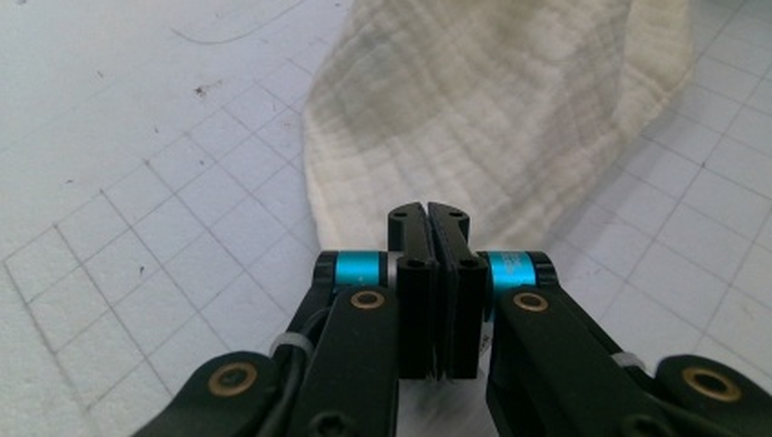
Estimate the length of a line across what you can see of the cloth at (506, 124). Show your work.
True span ≈ 13.9 cm
Edge pixels: (304, 124), (649, 124)
Span in pixels = 649 - 304 = 345 px
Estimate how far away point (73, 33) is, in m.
0.215
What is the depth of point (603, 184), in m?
0.145
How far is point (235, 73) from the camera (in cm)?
18.9
